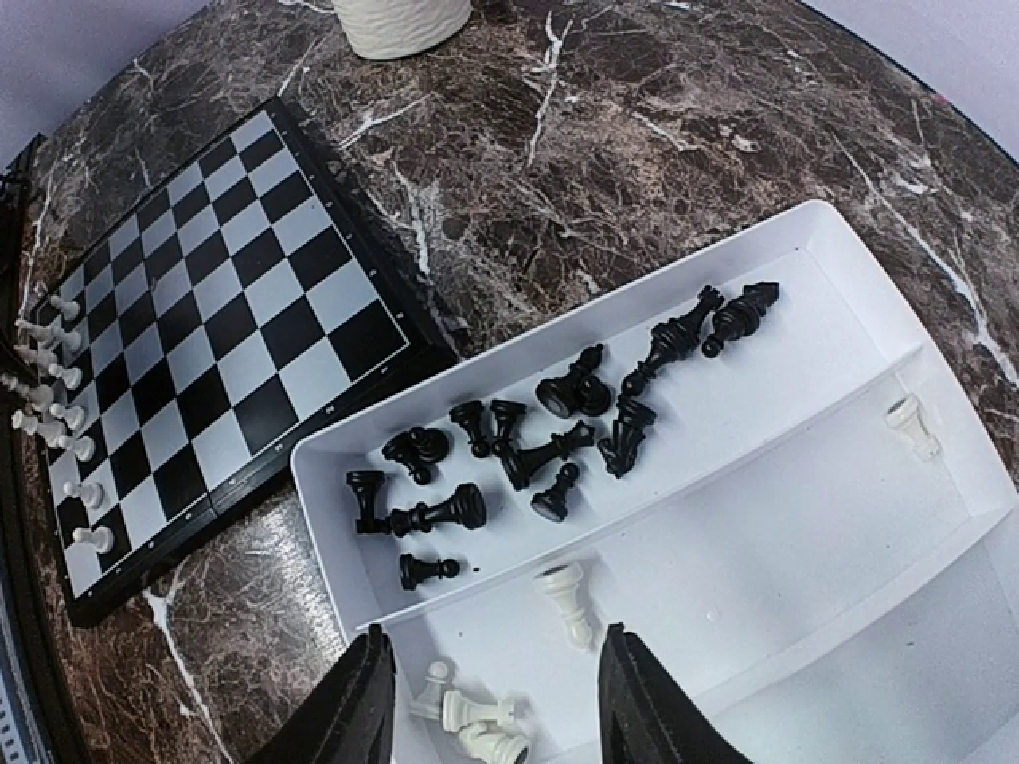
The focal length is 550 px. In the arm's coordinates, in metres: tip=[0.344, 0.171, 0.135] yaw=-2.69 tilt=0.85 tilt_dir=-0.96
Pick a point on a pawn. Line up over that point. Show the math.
Pawn: at (416, 572)
Going straight down, the gripper lands at: (553, 623)
Offset right in the image ≈ -0.054 m
Offset up in the image ≈ 0.021 m
Image right, in the arm's axes = (cos(yaw), sin(yaw)) = (cos(-2.69), sin(-2.69)) = (-0.900, -0.436)
Image up, in the arm's axes = (-sin(yaw), cos(yaw)) = (0.436, -0.900)
Move = offset right × image right + offset up × image up = -0.054 × (-0.900, -0.436) + 0.021 × (0.436, -0.900) = (0.058, 0.005) m
Target = tip + move = (0.344, 0.171) + (0.058, 0.005) = (0.402, 0.176) m
Distance to move = √(0.058² + 0.005²) = 0.058 m
Lined up already (within 0.02 m)? 0.058 ≥ 0.02, so no
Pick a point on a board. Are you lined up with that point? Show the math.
Board: at (245, 319)
Going straight down, the gripper lands at: (553, 623)
Offset right in the image ≈ -0.159 m
Offset up in the image ≈ 0.149 m
Image right, in the arm's axes = (cos(yaw), sin(yaw)) = (cos(-2.69), sin(-2.69)) = (-0.900, -0.436)
Image up, in the arm's axes = (-sin(yaw), cos(yaw)) = (0.436, -0.900)
Move = offset right × image right + offset up × image up = -0.159 × (-0.900, -0.436) + 0.149 × (0.436, -0.900) = (0.208, -0.065) m
Target = tip + move = (0.344, 0.171) + (0.208, -0.065) = (0.552, 0.106) m
Distance to move = √(0.208² + (-0.065)²) = 0.218 m
Lined up (within 0.02 m)? 0.218 ≥ 0.02, so no
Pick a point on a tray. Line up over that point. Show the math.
Tray: at (819, 576)
Going straight down, the gripper lands at: (553, 623)
Offset right in the image ≈ 0.112 m
Offset up in the image ≈ 0.009 m
Image right, in the arm's axes = (cos(yaw), sin(yaw)) = (cos(-2.69), sin(-2.69)) = (-0.900, -0.436)
Image up, in the arm's axes = (-sin(yaw), cos(yaw)) = (0.436, -0.900)
Move = offset right × image right + offset up × image up = 0.112 × (-0.900, -0.436) + 0.009 × (0.436, -0.900) = (-0.097, -0.057) m
Target = tip + move = (0.344, 0.171) + (-0.097, -0.057) = (0.247, 0.114) m
Distance to move = √((-0.097)² + (-0.057)²) = 0.113 m
Lined up already (within 0.02 m)? 0.113 ≥ 0.02, so no
